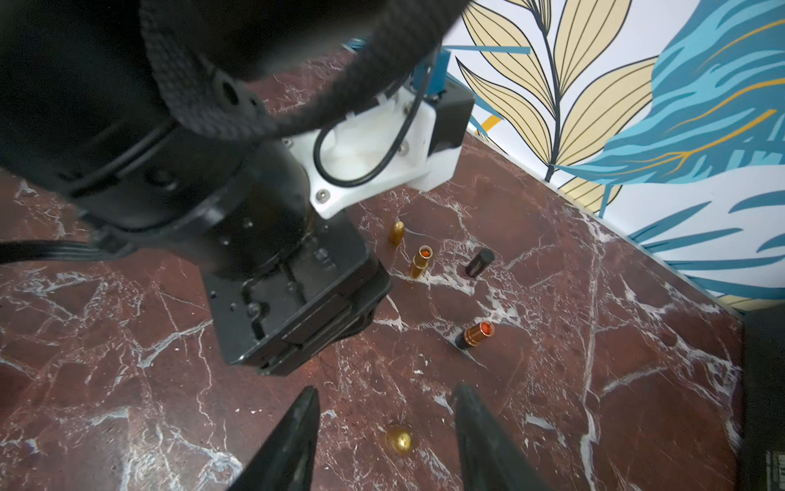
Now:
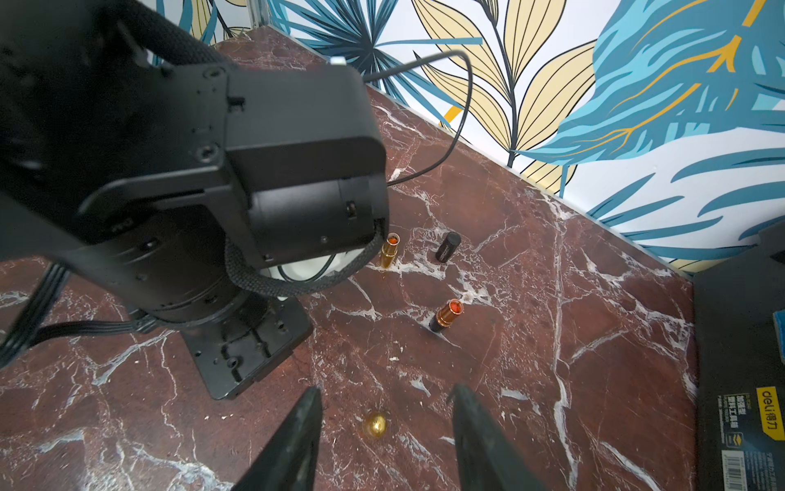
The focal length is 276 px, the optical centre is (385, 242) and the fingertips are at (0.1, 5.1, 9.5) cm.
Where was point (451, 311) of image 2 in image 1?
[481, 332]
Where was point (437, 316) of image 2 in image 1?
[465, 334]
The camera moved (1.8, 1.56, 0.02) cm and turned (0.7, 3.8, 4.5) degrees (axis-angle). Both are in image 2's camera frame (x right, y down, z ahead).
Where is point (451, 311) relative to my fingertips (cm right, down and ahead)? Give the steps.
Same point in image 1: (481, 332)
Lens distortion: small
With the camera's turn undone = (481, 332) rotated by (-0.7, -3.8, -4.5) degrees = (468, 327)
Shift in x = 468 − 451 = 17 px
Pixels from centre = 468 − 385 = 83 px
Depth = (focal length × move right − pixels from centre × move ahead) ÷ shift = (276 × 1.8 − 83 × 0.02) ÷ 17 = (496.8 − 1.66) ÷ 17 = 495.14 ÷ 17 = 29.1 cm
Right of the camera ≈ 7.0 cm
Down from the camera ≈ 6.8 cm
Offset = (right, down, depth) − fingertips = (7.0, 6.8, 29.1) − (0.1, 5.1, 9.5) = (6.9, 1.7, 19.6) cm
Would the fingertips close on that exact spot? no
